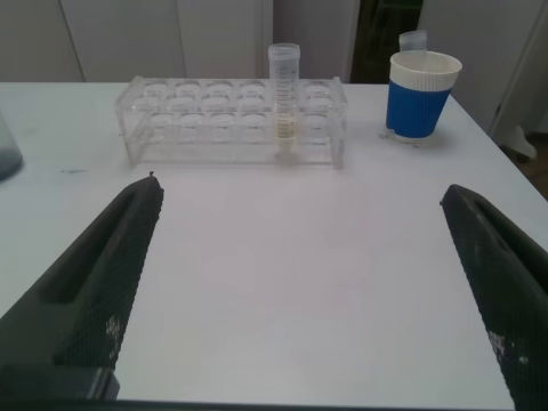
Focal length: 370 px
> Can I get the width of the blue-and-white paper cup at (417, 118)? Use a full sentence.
The blue-and-white paper cup at (417, 118) is roughly 6.4 centimetres across.
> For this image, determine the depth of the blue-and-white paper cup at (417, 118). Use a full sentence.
The distance between the lens and the blue-and-white paper cup at (417, 118) is 43.3 centimetres.
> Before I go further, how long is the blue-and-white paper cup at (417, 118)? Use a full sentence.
A ruler laid along the blue-and-white paper cup at (417, 118) would read about 10.1 centimetres.
